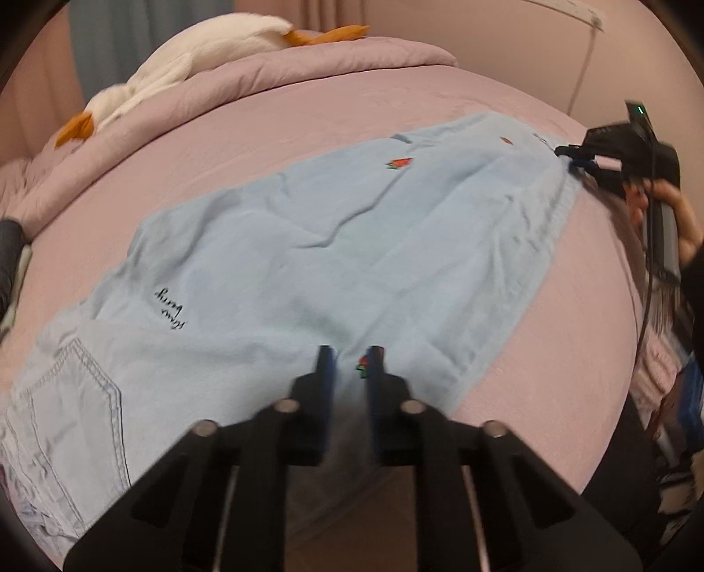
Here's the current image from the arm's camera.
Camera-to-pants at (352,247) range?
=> ~14.8 cm
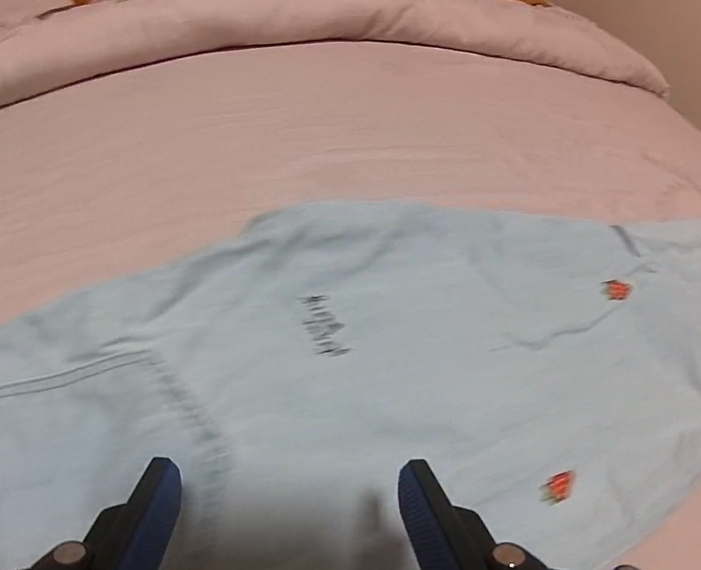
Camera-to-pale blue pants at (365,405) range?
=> ~16.7 cm
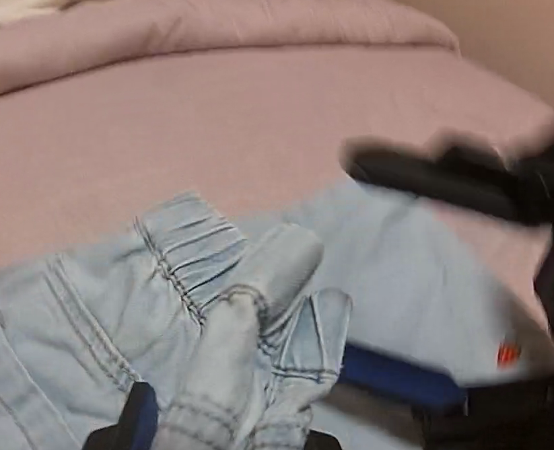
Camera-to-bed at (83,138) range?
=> ~32.9 cm
